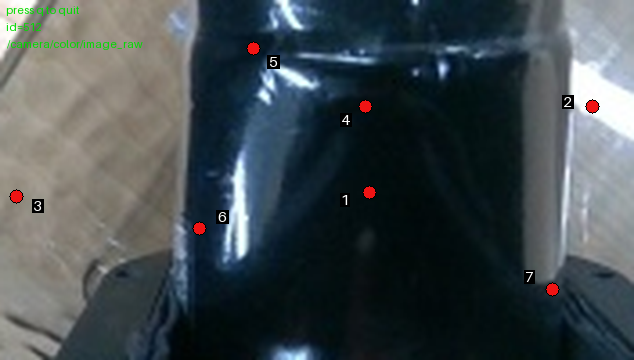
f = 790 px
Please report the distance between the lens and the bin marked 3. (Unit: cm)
19.9 centimeters
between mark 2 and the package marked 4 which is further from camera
Mark 2
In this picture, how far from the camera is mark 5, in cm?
7.8 centimeters
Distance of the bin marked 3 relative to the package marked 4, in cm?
14.8 centimeters
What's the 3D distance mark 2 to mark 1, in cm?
14.4 centimeters
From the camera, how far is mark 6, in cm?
8.0 centimeters
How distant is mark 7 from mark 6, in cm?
3.8 centimeters
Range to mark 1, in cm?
7.7 centimeters
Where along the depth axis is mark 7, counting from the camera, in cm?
8.3 centimeters
